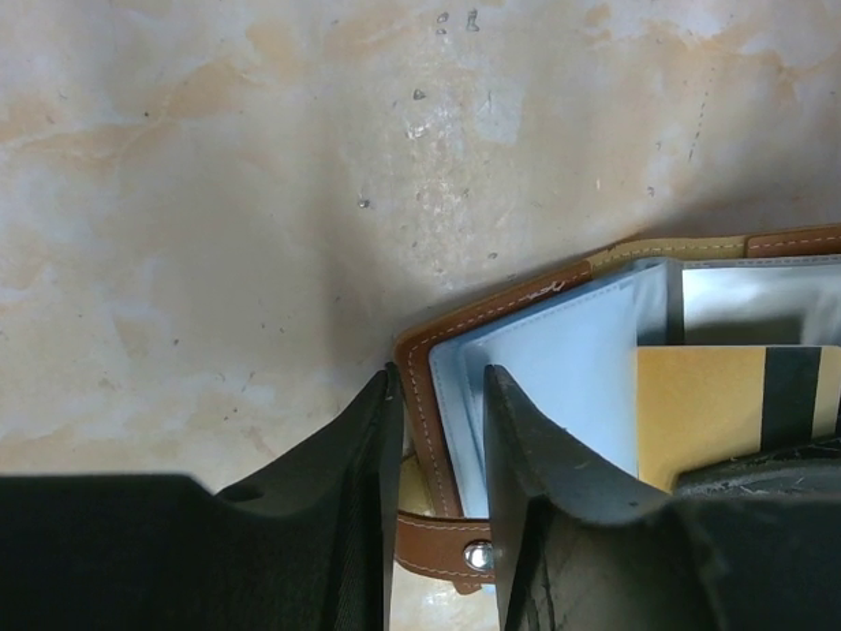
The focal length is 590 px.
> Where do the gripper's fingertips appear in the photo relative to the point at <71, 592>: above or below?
above
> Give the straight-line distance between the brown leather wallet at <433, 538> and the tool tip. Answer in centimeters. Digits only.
4.6
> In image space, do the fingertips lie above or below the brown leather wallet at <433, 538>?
above
